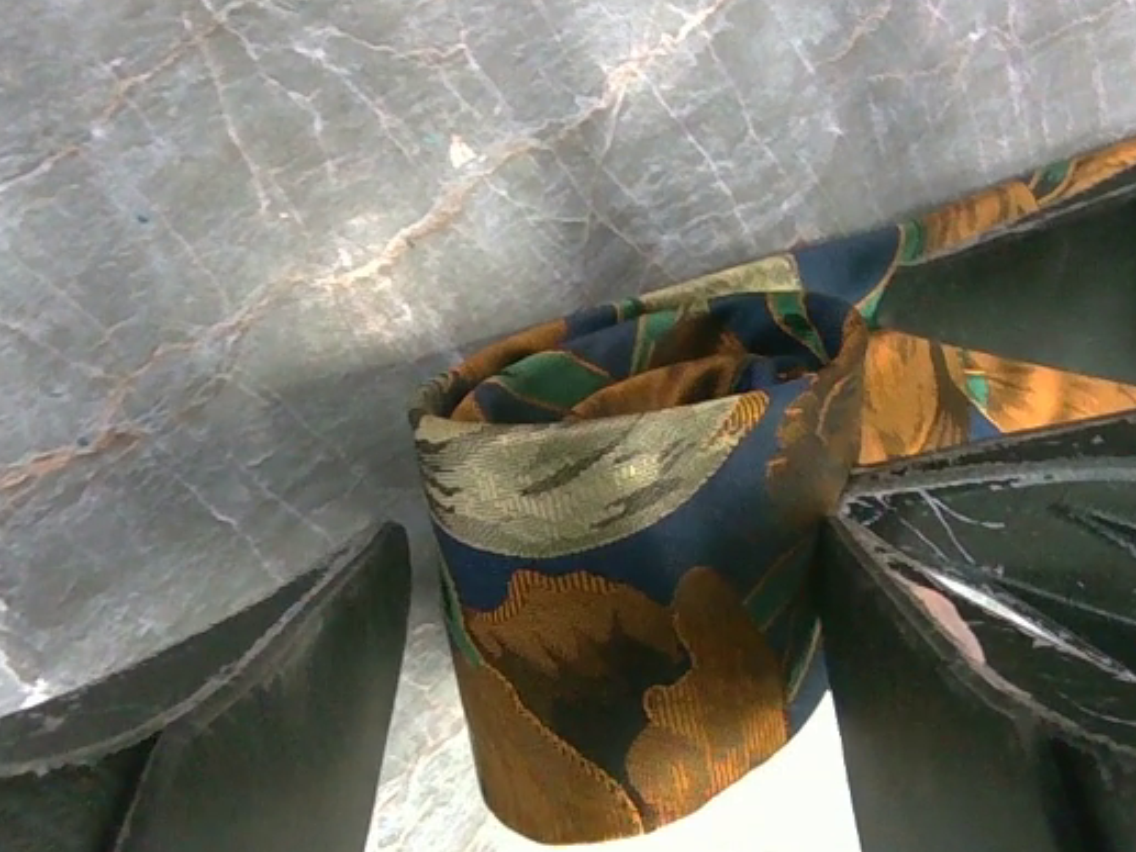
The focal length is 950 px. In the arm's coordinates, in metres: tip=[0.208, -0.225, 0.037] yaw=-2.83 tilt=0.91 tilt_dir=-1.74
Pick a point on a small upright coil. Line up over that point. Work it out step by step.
Small upright coil: at (620, 574)
Where the gripper would land: (608, 540)
Error right in the picture ≈ -0.015 m
Error up in the picture ≈ 0.003 m
Picture right, in the arm's axes = (cos(yaw), sin(yaw)) = (cos(-2.83), sin(-2.83)) = (-0.952, -0.307)
Picture up, in the arm's axes = (-sin(yaw), cos(yaw)) = (0.307, -0.952)
Move = error right × picture right + error up × picture up = -0.015 × (-0.952, -0.307) + 0.003 × (0.307, -0.952) = (0.015, 0.002) m
Goal = tip + move = (0.208, -0.225) + (0.015, 0.002) = (0.223, -0.223) m
Distance to move = √(0.015² + 0.002²) = 0.015 m
Lined up before the move (within 0.02 m)? 0.015 < 0.02, so yes
